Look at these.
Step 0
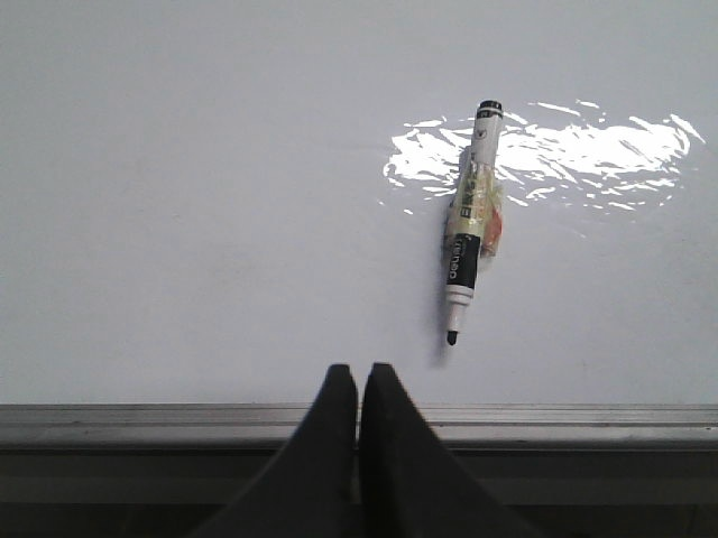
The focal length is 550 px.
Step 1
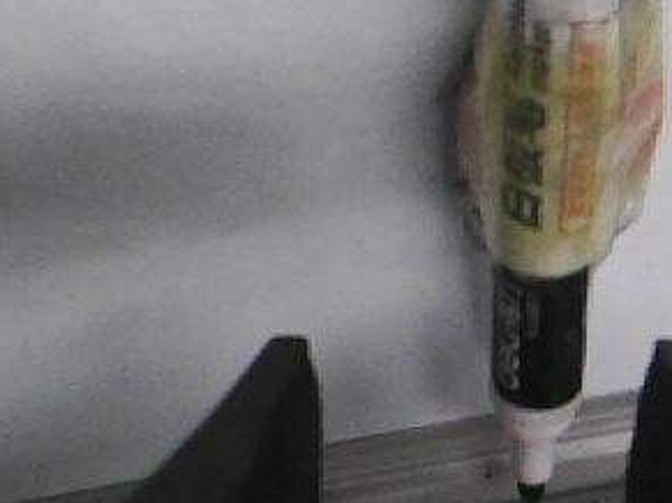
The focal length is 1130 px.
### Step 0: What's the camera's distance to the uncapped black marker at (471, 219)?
It's about 11 in away.

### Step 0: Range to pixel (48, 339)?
Somewhere near 11 in.

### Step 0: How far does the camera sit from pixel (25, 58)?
Depth: 14 in.

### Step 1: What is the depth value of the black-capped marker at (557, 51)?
Around 5 in.

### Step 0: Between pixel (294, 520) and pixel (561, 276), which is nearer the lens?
Pixel (294, 520), it seems.

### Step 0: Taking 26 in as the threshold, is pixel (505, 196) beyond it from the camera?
no

